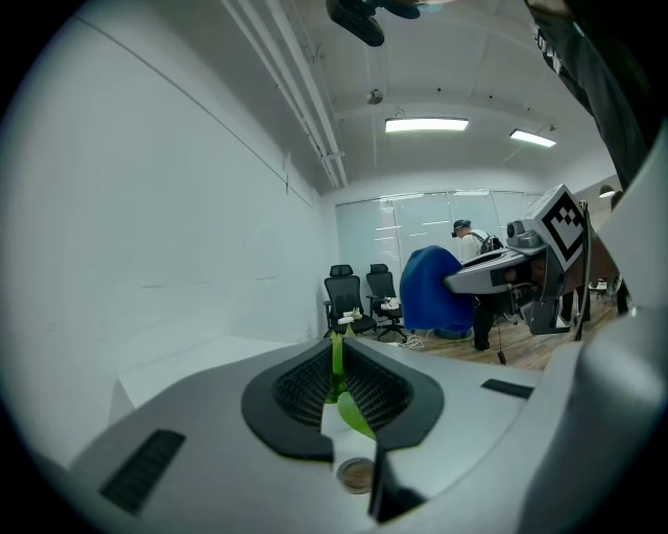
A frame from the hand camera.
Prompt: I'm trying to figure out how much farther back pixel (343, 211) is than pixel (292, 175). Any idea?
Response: About 94 cm.

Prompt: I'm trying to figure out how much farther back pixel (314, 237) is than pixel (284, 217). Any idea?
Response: About 77 cm.

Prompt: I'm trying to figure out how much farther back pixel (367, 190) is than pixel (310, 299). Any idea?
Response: About 61 cm.

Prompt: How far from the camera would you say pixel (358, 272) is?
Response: About 264 cm.

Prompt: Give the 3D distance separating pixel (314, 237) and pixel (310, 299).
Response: About 92 cm.

